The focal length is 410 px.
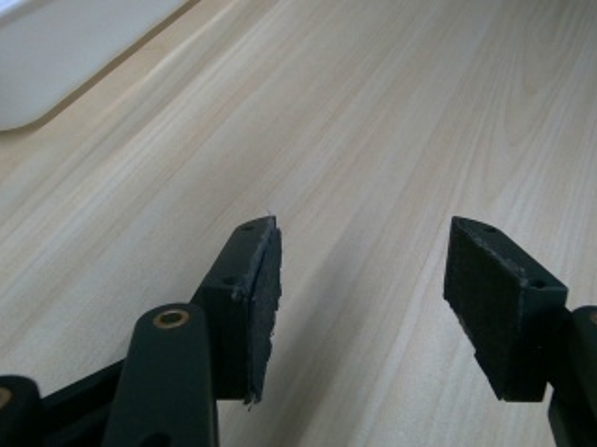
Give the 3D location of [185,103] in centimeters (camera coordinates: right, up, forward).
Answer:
(-5.0, 5.4, 18.4)

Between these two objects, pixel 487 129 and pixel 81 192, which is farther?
pixel 487 129

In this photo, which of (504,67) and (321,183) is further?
(504,67)

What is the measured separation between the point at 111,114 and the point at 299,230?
9.4 cm

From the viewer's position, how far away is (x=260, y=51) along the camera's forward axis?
204mm

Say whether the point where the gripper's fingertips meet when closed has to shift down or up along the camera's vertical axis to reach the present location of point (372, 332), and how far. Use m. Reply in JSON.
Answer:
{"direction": "down", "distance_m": 0.033}

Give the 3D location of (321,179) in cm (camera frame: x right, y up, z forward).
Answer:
(1.0, 1.9, 17.5)

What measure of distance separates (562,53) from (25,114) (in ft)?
0.926

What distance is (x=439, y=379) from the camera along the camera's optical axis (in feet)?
0.473

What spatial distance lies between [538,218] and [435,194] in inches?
1.99

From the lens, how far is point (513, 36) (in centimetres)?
23.6

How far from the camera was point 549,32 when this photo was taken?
0.797 ft

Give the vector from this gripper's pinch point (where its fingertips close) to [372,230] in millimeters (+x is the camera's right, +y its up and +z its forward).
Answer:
(13, 5, 55)

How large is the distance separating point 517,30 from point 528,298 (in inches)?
9.32

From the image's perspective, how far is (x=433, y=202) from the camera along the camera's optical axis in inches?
6.97

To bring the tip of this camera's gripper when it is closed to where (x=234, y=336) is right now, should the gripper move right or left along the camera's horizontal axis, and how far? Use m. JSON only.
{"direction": "left", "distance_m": 0.030}

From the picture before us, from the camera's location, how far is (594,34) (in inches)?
9.78

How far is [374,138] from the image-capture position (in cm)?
18.9

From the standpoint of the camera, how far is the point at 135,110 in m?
0.180

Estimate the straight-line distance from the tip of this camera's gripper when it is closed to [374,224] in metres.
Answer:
0.058

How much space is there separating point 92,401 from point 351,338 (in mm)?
98

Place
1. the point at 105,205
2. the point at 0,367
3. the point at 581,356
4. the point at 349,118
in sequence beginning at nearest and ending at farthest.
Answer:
the point at 581,356 < the point at 0,367 < the point at 105,205 < the point at 349,118

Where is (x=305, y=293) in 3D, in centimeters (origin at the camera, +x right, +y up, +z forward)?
(0.3, -2.6, 15.3)

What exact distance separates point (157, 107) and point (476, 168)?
0.149m

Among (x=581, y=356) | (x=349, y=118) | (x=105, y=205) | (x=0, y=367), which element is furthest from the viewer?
(x=349, y=118)

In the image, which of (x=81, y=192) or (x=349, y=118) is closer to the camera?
(x=81, y=192)

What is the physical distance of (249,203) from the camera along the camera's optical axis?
0.166 meters
